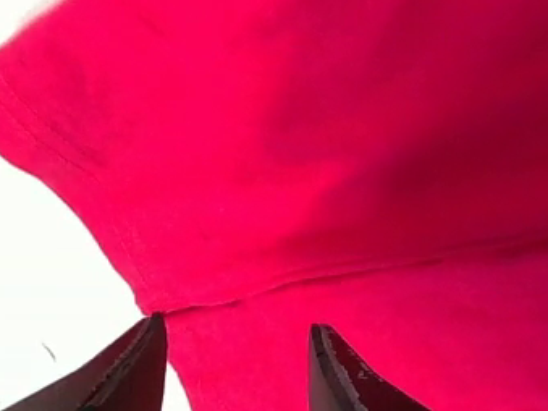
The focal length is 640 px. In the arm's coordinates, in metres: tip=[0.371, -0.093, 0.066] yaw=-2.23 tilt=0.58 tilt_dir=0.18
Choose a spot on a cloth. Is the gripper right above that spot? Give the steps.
Cloth: at (451, 117)
Going straight down, the gripper lands at: (321, 241)
Gap right in the image: about 0.033 m
Gap up in the image: about 0.044 m
Image right, in the arm's axes = (cos(yaw), sin(yaw)) = (cos(-2.23), sin(-2.23)) = (-0.612, -0.790)
Image up, in the arm's axes = (-sin(yaw), cos(yaw)) = (0.790, -0.612)
Move = gap right * image right + gap up * image up = 0.033 * (-0.612, -0.790) + 0.044 * (0.790, -0.612) = (0.015, -0.053) m
New position = tip + move = (0.371, -0.093) + (0.015, -0.053) = (0.386, -0.146) m
Length of the move = sqrt(0.015^2 + (-0.053)^2) = 0.055 m
Lined up (within 0.02 m)? 0.055 >= 0.02, so no
